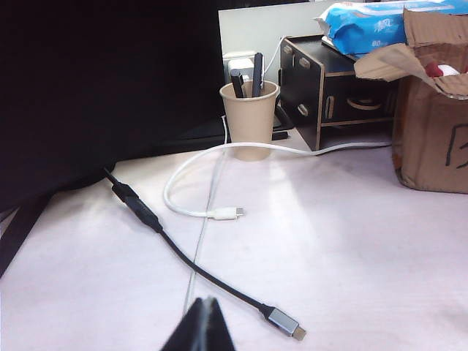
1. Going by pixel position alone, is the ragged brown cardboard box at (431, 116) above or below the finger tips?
above
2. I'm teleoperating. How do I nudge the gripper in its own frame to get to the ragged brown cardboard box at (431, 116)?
right: 7.7 in, down: 1.1 in, forward: 9.9 in
